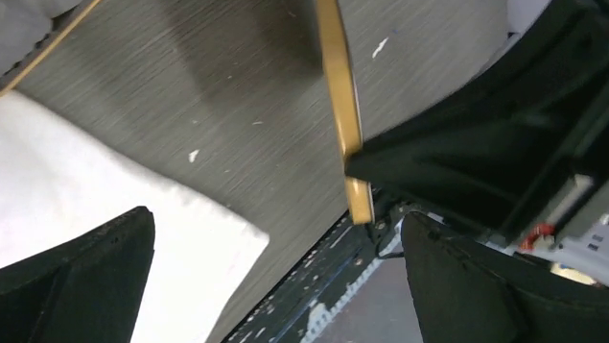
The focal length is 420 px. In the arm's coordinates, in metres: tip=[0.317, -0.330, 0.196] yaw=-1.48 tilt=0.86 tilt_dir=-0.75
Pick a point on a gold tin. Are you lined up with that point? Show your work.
Gold tin: at (20, 74)
Going straight down, the gripper lands at: (105, 122)
Error right in the image ≈ -0.051 m
Error up in the image ≈ 0.041 m
Image right, in the arm's axes = (cos(yaw), sin(yaw)) = (cos(-1.48), sin(-1.48)) = (0.091, -0.996)
Image up, in the arm's axes = (-sin(yaw), cos(yaw)) = (0.996, 0.091)
Move = error right × image right + error up × image up = -0.051 × (0.091, -0.996) + 0.041 × (0.996, 0.091) = (0.036, 0.055) m
New position = tip + move = (0.317, -0.330) + (0.036, 0.055) = (0.353, -0.275) m
Length of the move = √(0.036² + 0.055²) = 0.066 m
Lined up (within 0.02 m)? 0.066 ≥ 0.02, so no
